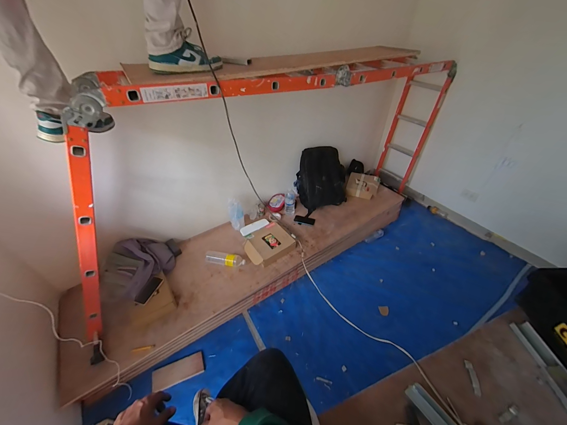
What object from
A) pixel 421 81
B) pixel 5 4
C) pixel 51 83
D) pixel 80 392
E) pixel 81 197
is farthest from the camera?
pixel 421 81

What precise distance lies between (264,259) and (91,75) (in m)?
1.17

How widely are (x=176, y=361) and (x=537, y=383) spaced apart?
57.33 inches

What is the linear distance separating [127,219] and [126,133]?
0.54 metres

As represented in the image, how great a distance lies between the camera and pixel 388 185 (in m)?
2.31

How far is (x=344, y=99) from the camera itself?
203.3cm

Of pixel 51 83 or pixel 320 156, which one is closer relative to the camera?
pixel 51 83

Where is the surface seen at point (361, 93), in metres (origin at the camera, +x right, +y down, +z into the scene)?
(0.658, -0.998, 1.999)

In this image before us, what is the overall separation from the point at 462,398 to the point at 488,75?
1840 millimetres

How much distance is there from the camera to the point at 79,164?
2.572ft

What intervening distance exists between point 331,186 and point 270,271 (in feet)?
2.70

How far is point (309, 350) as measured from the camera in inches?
53.16

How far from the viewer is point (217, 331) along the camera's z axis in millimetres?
1416

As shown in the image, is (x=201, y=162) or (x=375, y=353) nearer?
(x=375, y=353)

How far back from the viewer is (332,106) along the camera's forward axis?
2.05m

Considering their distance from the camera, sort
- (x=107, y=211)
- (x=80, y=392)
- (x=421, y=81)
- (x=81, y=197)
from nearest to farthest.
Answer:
(x=81, y=197), (x=80, y=392), (x=107, y=211), (x=421, y=81)

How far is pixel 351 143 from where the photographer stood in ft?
7.48

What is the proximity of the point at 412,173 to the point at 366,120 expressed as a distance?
2.130 ft

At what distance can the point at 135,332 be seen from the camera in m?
1.19

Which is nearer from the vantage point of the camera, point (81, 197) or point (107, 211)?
point (81, 197)

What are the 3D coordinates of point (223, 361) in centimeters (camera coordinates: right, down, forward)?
(-32.9, 81.5, 130.3)

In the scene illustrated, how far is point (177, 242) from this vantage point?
1.69 meters

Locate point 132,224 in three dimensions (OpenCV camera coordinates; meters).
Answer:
(-0.930, 0.073, 1.470)
